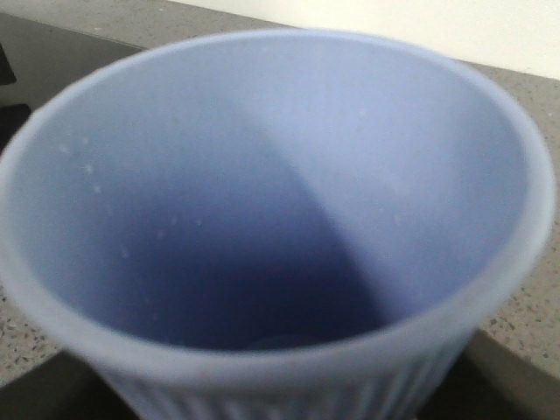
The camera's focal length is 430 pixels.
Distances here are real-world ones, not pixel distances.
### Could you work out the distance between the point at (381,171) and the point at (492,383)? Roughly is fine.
~0.06 m

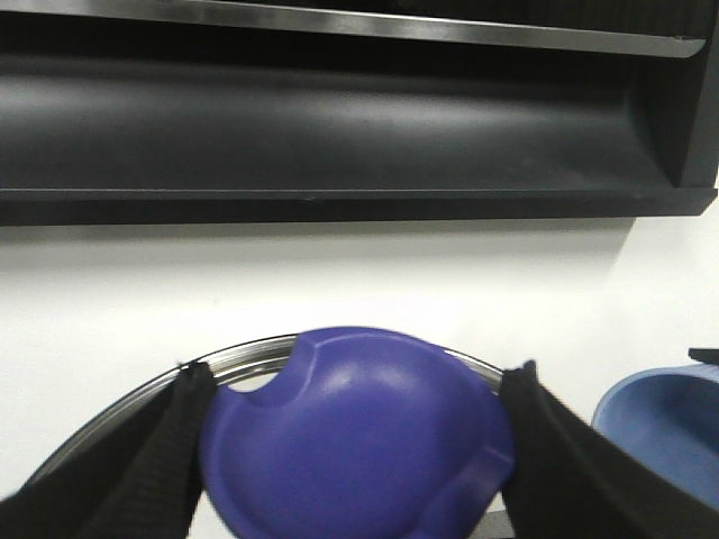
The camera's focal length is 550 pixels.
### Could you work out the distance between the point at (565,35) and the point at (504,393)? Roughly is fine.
~0.33 m

